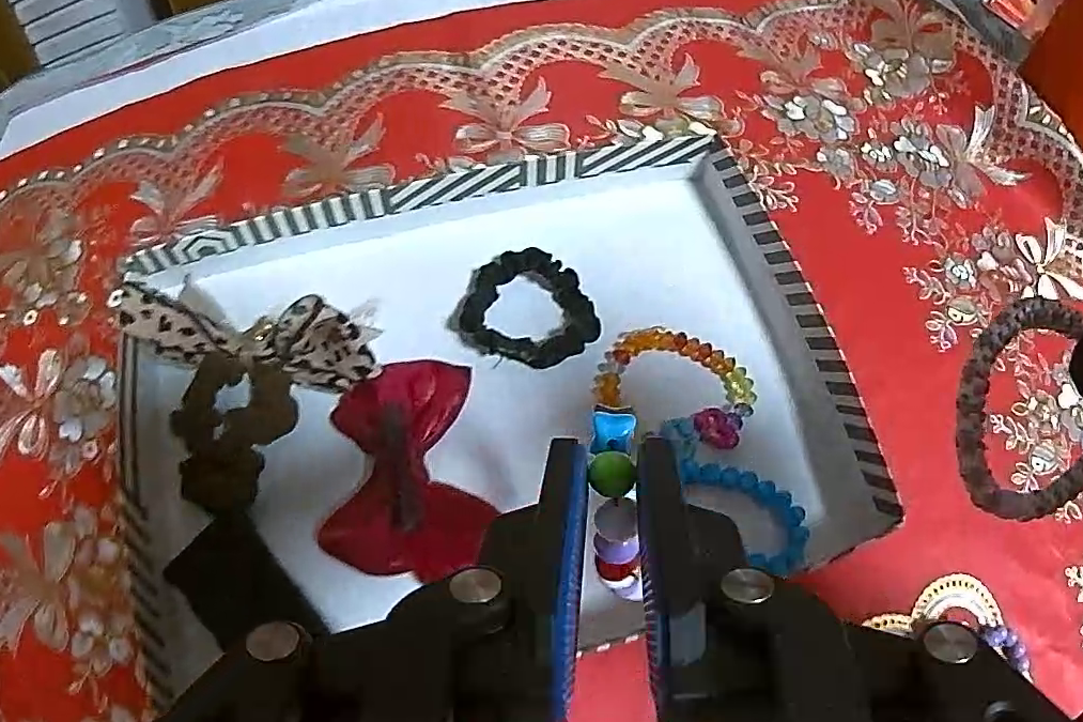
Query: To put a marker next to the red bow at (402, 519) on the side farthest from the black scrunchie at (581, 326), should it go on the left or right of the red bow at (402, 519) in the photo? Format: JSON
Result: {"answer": "left"}
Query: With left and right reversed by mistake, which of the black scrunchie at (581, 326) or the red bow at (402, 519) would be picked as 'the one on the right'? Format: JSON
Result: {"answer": "the red bow"}
